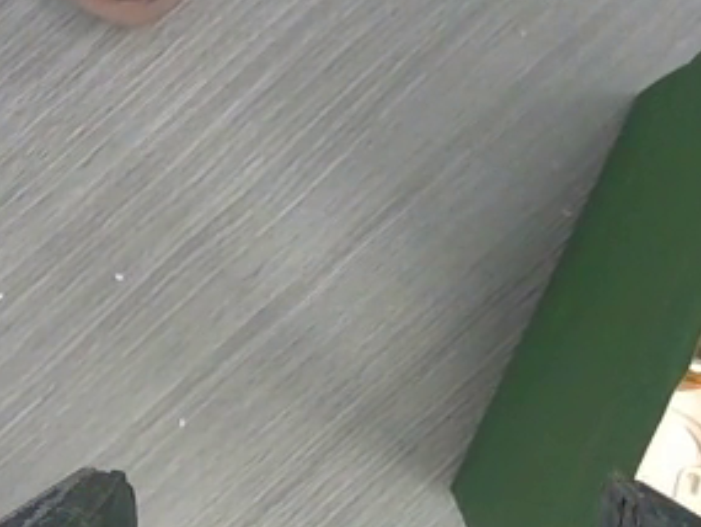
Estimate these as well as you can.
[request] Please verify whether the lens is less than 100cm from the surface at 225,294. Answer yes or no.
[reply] Yes
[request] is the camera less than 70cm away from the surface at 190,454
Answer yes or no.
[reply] Yes
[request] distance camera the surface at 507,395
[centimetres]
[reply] 40.9
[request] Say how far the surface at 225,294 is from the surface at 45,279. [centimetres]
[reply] 8.3
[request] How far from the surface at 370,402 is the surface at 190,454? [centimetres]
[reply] 8.7
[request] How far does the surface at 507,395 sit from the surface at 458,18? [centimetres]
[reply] 17.8
